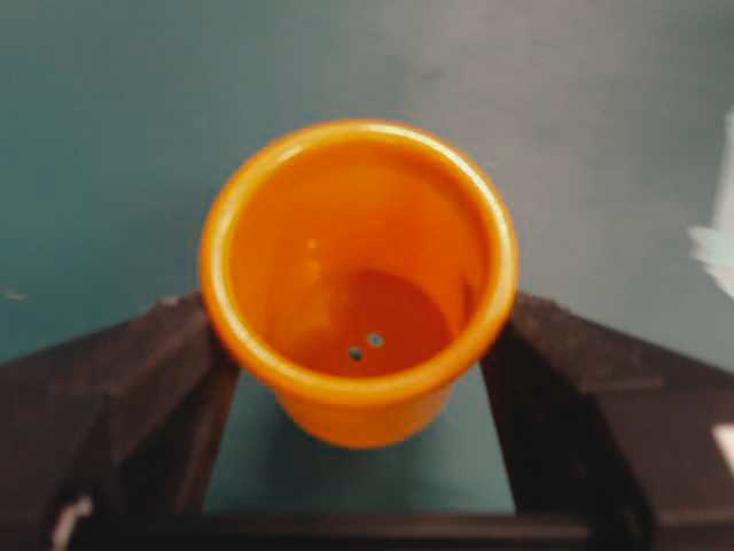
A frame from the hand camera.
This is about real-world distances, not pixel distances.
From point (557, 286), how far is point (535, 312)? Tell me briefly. Roughly 0.077 m in a straight line.
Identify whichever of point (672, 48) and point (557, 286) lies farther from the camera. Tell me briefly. Point (672, 48), I'd say.
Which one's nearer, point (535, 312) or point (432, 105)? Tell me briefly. That's point (535, 312).
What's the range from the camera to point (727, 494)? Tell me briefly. 0.087 m, roughly.
